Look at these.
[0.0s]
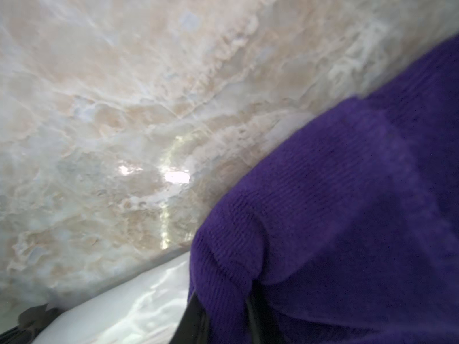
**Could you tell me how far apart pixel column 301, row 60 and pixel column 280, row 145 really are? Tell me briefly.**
1.1 inches or so.

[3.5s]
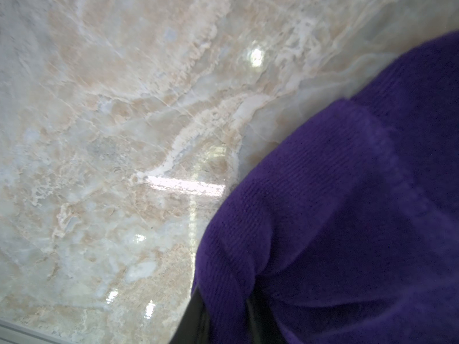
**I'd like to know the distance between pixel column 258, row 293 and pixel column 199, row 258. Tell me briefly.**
Roughly 1.1 inches in a straight line.

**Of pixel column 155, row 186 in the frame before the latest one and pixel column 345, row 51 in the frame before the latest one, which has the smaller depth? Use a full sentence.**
Pixel column 345, row 51 in the frame before the latest one is closer to the camera.

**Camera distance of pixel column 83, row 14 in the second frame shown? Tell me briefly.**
About 3.7 inches from the camera.

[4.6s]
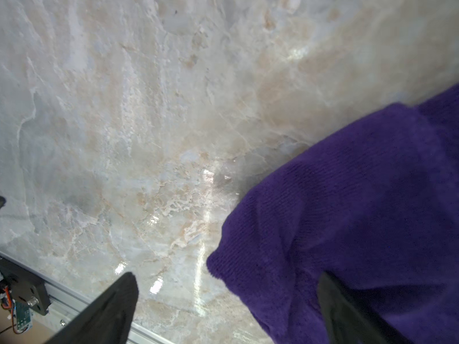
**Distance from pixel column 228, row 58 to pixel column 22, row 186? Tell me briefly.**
It's about 9.6 inches.

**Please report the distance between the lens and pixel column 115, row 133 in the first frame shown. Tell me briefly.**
Estimated at 3.2 inches.

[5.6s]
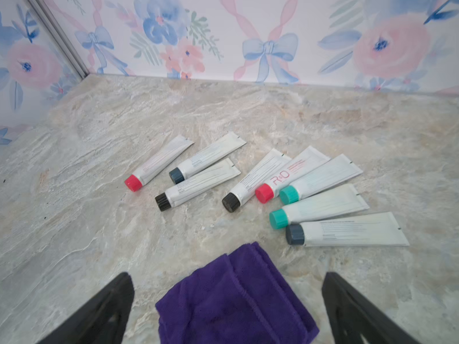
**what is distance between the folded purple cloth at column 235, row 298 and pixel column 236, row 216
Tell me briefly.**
The distance is about 4.5 inches.

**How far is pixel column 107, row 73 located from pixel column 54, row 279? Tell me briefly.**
Best guess: 24.9 inches.

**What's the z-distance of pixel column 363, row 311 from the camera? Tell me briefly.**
That's 2.5 inches.

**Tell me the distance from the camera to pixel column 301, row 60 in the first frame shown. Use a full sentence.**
Pixel column 301, row 60 in the first frame shown sits about 2.5 inches away.

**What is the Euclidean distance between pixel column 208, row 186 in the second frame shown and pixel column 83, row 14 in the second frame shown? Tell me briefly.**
That's roughly 3.9 inches.

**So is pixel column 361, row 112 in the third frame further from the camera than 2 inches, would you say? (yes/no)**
Yes

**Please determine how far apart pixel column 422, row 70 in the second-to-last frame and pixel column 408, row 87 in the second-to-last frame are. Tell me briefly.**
Estimated: 0.3 inches.

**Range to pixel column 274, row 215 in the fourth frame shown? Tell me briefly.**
Approximately 12.0 inches.

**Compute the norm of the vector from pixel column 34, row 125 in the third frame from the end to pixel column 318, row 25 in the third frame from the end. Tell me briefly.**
That's roughly 6.5 inches.

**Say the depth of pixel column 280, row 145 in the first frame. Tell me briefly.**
Looks like 3.0 inches.

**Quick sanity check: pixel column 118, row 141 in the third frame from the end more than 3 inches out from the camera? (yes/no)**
Yes

